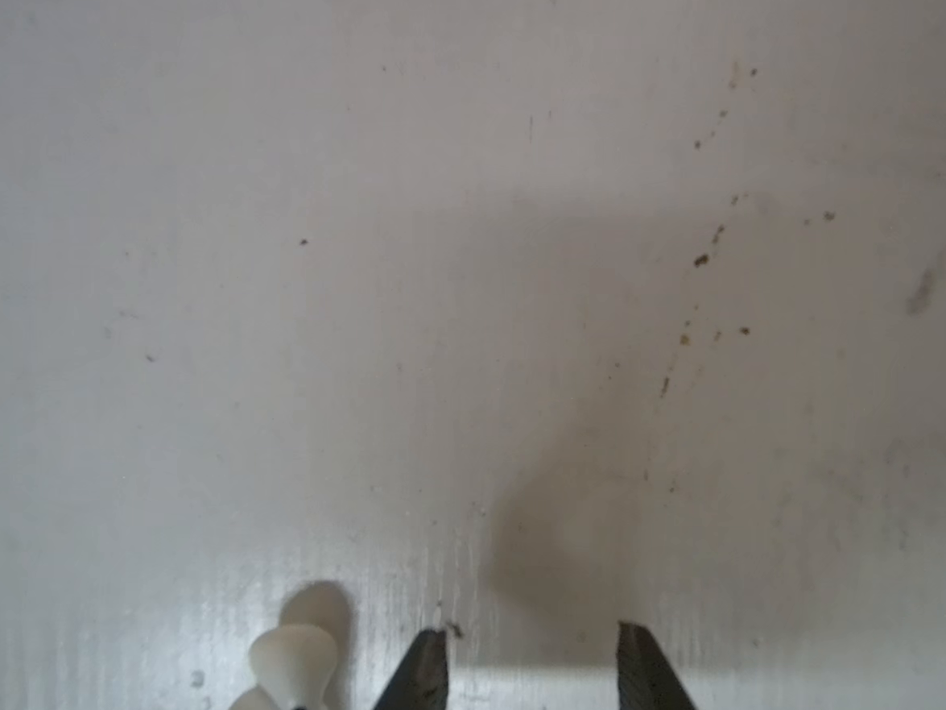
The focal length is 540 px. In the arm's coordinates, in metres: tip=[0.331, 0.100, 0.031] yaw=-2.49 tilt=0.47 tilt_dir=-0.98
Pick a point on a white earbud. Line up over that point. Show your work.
White earbud: at (295, 655)
Spot straight below the gripper: (524, 606)
Error right in the picture ≈ -0.048 m
Error up in the picture ≈ -0.007 m
Picture right, in the arm's axes = (cos(yaw), sin(yaw)) = (cos(-2.49), sin(-2.49)) = (-0.795, -0.606)
Picture up, in the arm's axes = (-sin(yaw), cos(yaw)) = (0.606, -0.795)
Move = error right × picture right + error up × picture up = -0.048 × (-0.795, -0.606) + (-0.007) × (0.606, -0.795) = (0.034, 0.035) m
Goal = tip + move = (0.331, 0.100) + (0.034, 0.035) = (0.365, 0.135) m
Distance to move = √(0.034² + 0.035²) = 0.049 m
Already lined up (within 0.02 m)? 0.049 ≥ 0.02, so no
